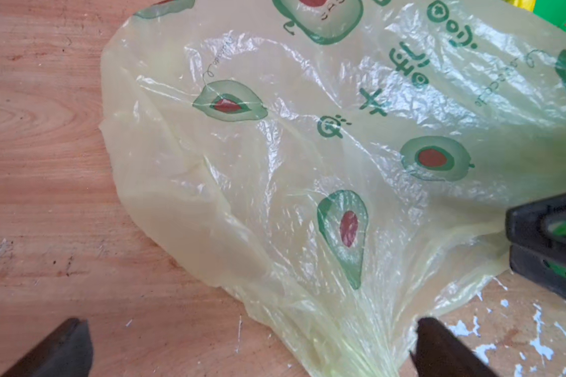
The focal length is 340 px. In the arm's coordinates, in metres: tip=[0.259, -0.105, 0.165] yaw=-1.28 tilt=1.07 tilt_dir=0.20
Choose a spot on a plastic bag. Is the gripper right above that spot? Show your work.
Plastic bag: at (339, 106)
Where the gripper would land: (217, 364)
Error right in the image: about 0.068 m
Error up in the image: about 0.133 m
Image right, in the arm's axes = (cos(yaw), sin(yaw)) = (cos(-1.28), sin(-1.28)) = (0.287, -0.958)
Image up, in the arm's axes = (-sin(yaw), cos(yaw)) = (0.958, 0.287)
Move = error right * image right + error up * image up = 0.068 * (0.287, -0.958) + 0.133 * (0.958, 0.287) = (0.147, -0.027) m
Target = tip + move = (0.259, -0.105) + (0.147, -0.027) = (0.406, -0.132) m
Distance to move = sqrt(0.147^2 + (-0.027)^2) = 0.149 m
Lined up (within 0.02 m)? 0.149 >= 0.02, so no
